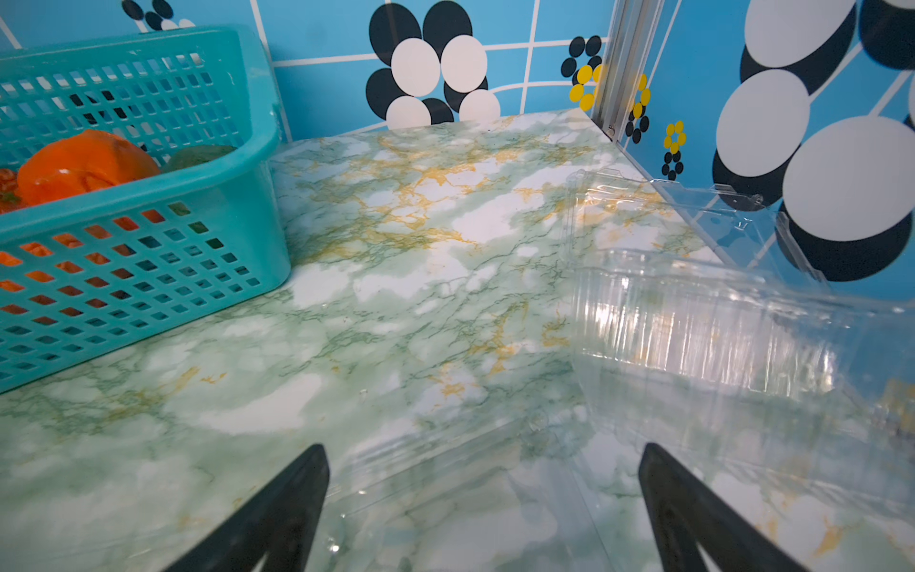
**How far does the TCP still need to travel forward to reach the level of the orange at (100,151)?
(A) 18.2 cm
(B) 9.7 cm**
A

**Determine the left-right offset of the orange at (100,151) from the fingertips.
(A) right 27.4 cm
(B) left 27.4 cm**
B

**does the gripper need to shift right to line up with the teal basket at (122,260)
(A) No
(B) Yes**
A

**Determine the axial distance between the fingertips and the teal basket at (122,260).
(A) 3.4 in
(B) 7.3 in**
A

